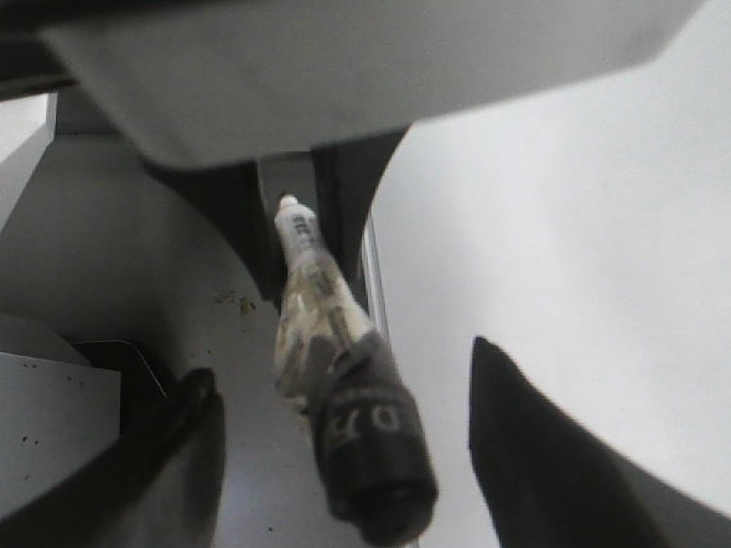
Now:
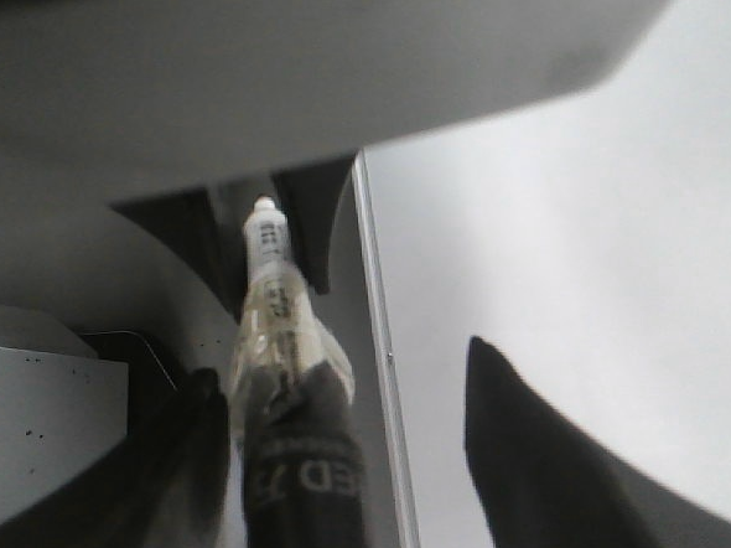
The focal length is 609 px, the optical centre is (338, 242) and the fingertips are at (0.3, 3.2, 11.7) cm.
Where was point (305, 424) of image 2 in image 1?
[370, 376]
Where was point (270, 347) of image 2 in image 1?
[322, 320]
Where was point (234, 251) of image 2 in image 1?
[273, 240]
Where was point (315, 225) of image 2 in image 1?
[353, 214]
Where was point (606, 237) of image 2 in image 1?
[599, 243]
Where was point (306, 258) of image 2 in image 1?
[341, 246]
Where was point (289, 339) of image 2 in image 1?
[338, 312]
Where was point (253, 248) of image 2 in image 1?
[288, 238]
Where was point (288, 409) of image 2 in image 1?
[351, 367]
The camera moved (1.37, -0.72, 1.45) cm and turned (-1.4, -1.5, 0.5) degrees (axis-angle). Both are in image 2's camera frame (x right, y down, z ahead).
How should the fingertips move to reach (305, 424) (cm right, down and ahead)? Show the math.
Match in image 1: (370, 376)
Lens distortion: small
Without the rotation = (370, 376) rotated by (1.4, 1.5, -0.5) degrees = (387, 360)
Shift in x = 387 - 305 = 82 px
Pixels from centre = 387 - 338 = 49 px
Depth = (focal length * move right - pixels from centre * move ahead) / shift = (609 * 1.37 - 49 * 1.45) / 82 = (834.33 - 71.05) / 82 = 763.28 / 82 = 9.3 cm
Right of the camera = (x - centre x) * depth / focal length = (305 - 338) * 9.3 / 609 = -0.5 cm
Down from the camera = (y - centre y) * depth / focal length = (424 - 242) * 9.3 / 609 = 2.8 cm
Offset = (right, down, depth) - fingertips = (-0.5, 2.8, 9.3) - (0.3, 3.2, 11.7) = (-0.8, -0.4, -2.4) cm
Would closing now pinch that exact spot? maybe
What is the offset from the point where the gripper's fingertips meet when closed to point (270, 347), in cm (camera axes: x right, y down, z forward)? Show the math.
Match in image 1: (322, 320)
Lens distortion: small
Without the rotation = (322, 320) rotated by (1.4, 1.5, -0.5) degrees = (339, 305)
Shift in x = 339 - 270 = 69 px
Pixels from centre = 339 - 338 = 1 px
Depth = (focal length * move right - pixels from centre * move ahead) / shift = (609 * 1.37 - 1 * 1.45) / 69 = (834.33 - 1.45) / 69 = 832.88 / 69 = 12.1 cm
Right of the camera = (x - centre x) * depth / focal length = (270 - 338) * 12.1 / 609 = -1.4 cm
Down from the camera = (y - centre y) * depth / focal length = (347 - 242) * 12.1 / 609 = 2.1 cm
Offset = (right, down, depth) - fingertips = (-1.4, 2.1, 12.1) - (0.3, 3.2, 11.7) = (-1.7, -1.1, 0.4) cm
Would closing now pinch that exact spot? maybe
